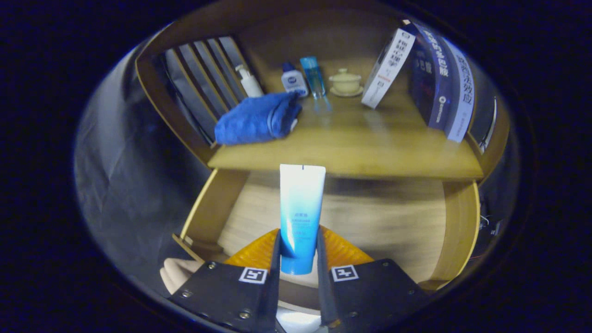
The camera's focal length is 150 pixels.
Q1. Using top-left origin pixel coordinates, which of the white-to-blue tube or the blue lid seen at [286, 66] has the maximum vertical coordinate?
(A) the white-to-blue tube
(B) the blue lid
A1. A

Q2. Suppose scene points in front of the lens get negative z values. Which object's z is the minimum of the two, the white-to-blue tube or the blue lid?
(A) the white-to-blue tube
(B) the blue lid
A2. B

